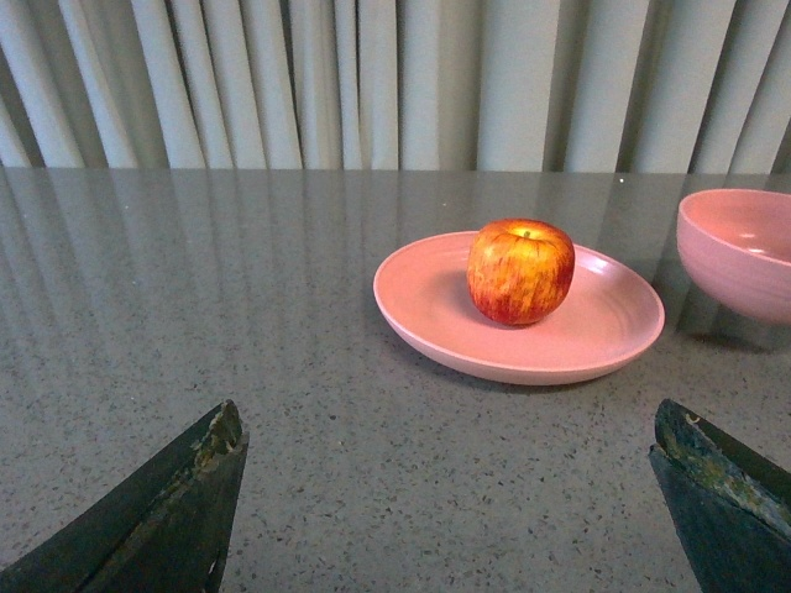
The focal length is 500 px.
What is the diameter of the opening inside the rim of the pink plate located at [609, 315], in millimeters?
about 180 mm

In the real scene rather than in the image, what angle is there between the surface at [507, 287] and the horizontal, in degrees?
about 84 deg

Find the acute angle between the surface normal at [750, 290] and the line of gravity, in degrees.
about 77 deg

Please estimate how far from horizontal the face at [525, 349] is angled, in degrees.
about 2 deg

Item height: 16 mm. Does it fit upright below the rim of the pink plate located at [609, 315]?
yes

